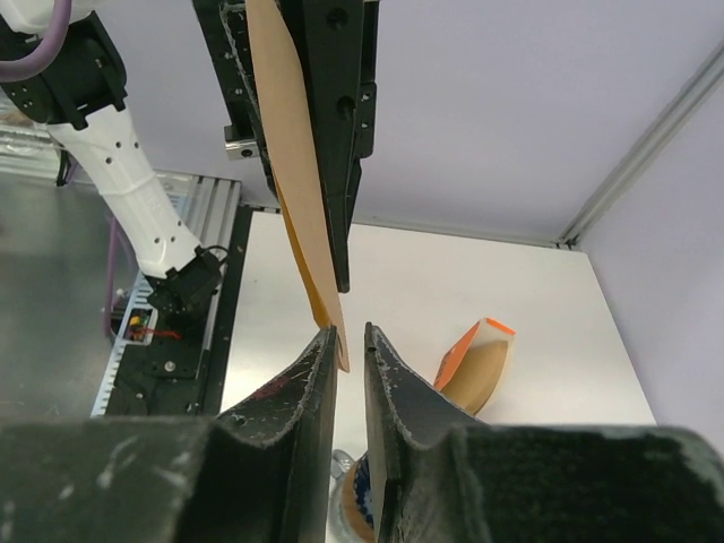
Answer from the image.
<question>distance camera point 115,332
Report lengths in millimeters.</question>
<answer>Roughly 636 millimeters from the viewpoint.</answer>
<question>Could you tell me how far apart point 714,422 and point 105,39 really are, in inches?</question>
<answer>Around 35.8 inches.</answer>
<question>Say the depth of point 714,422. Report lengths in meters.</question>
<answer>I'd estimate 0.648 meters.</answer>
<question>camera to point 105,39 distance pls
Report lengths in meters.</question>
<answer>0.409 meters.</answer>
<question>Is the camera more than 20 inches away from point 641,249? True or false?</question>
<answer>true</answer>
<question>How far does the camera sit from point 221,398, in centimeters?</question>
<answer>Looks like 62.3 centimeters.</answer>
